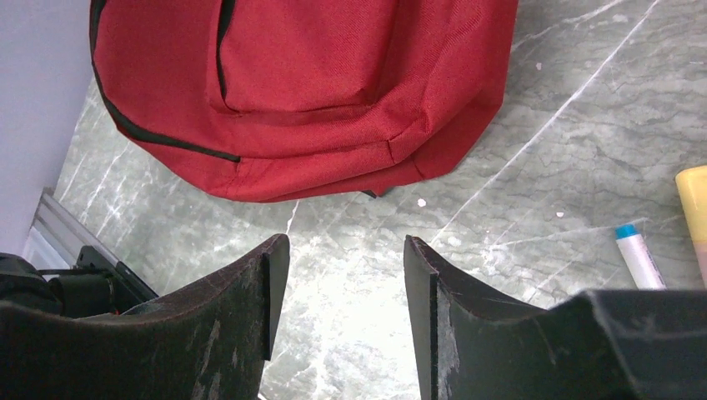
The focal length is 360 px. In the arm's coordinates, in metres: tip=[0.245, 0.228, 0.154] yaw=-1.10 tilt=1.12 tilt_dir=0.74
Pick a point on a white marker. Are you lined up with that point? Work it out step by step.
White marker: pixel (629, 239)
Spot straight below the gripper: (446, 253)
Gap right in the image ≈ 0.114 m
Gap up in the image ≈ 0.005 m
Image right, in the arm's axes = (cos(yaw), sin(yaw)) = (cos(-1.10), sin(-1.10)) = (0.454, -0.891)
Image up, in the arm's axes = (-sin(yaw), cos(yaw)) = (0.891, 0.454)
Move = gap right × image right + gap up × image up = 0.114 × (0.454, -0.891) + 0.005 × (0.891, 0.454) = (0.056, -0.099) m
Target = tip + move = (0.245, 0.228) + (0.056, -0.099) = (0.301, 0.129) m
Length of the move = √(0.056² + (-0.099)²) = 0.114 m
Lined up (within 0.02 m)? 0.114 ≥ 0.02, so no
